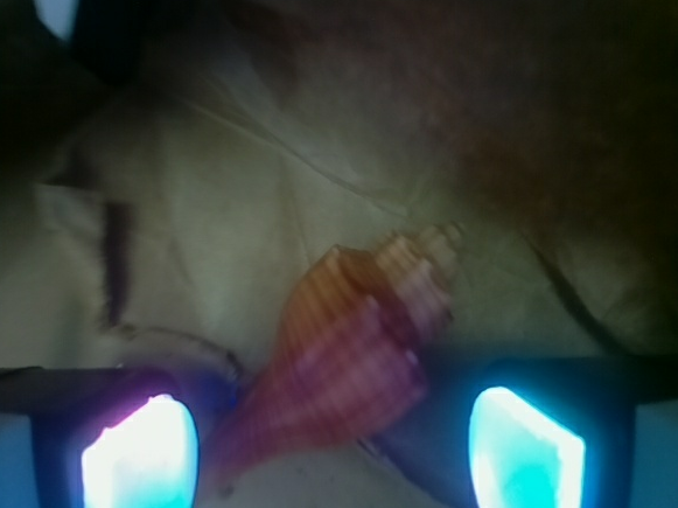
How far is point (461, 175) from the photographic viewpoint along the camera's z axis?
0.319ft

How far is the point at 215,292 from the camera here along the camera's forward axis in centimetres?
8.5

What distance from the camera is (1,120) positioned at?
0.248ft

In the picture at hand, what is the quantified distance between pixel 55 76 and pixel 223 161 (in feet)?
0.14

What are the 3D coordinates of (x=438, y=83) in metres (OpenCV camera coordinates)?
(0.023, -0.039, 0.089)

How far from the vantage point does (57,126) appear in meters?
0.08

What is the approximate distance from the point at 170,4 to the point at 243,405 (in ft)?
0.29

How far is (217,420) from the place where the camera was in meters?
0.08

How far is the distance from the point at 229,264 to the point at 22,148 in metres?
0.05

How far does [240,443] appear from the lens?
7.5 centimetres

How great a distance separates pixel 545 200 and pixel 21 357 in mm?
127

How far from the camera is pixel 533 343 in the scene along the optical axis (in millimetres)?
99

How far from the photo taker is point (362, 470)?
0.09 m

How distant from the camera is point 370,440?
0.09 meters

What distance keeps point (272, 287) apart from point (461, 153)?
2.21 inches

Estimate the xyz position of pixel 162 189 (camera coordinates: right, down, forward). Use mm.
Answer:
(-40, -15, 85)

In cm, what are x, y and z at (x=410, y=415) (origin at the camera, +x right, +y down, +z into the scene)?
(1.7, 3.7, 8.8)

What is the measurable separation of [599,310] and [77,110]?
0.450ft
